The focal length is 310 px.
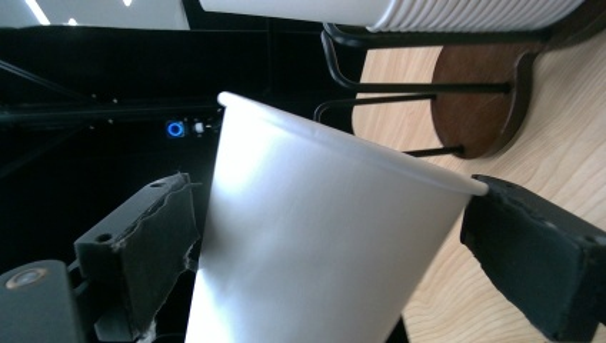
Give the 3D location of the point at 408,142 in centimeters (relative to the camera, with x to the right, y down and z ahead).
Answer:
(13.1, -3.6, 38.5)

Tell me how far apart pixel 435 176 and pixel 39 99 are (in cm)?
172.7

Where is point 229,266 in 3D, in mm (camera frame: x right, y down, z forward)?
(-20, 26, 84)

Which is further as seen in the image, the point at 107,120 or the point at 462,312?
the point at 107,120

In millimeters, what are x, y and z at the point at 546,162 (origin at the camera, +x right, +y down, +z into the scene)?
(152, -6, 192)

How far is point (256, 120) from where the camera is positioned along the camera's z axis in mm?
69

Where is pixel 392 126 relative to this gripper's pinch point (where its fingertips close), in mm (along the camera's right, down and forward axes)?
(117, -69, 321)

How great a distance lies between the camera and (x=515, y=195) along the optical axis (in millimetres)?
74

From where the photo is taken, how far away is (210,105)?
1.37 meters

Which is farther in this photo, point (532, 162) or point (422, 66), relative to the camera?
point (422, 66)

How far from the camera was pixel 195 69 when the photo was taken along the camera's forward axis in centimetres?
131.8

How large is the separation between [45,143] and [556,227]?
1.66 meters

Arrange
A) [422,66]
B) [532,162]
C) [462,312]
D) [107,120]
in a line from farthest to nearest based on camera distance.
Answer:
[107,120] → [422,66] → [462,312] → [532,162]

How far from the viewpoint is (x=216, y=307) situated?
9.0cm

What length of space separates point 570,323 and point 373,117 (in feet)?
1.54

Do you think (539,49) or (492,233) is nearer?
(492,233)

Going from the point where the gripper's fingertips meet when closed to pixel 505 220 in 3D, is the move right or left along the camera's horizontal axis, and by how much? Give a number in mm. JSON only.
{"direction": "right", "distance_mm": 39}

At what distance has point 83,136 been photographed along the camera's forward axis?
135.8 centimetres

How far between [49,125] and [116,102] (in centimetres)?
29.5

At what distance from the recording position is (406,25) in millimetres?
157

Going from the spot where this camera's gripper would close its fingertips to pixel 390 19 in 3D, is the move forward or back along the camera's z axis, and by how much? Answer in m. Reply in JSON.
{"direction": "forward", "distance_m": 0.040}

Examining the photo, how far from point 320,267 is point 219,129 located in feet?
4.57

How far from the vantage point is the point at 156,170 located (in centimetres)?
141.3

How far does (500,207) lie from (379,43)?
0.12m

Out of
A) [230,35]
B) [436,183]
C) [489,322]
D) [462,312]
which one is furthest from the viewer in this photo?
[230,35]

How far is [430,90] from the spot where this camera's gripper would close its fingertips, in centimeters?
12.7

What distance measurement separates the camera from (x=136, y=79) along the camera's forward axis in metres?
1.31
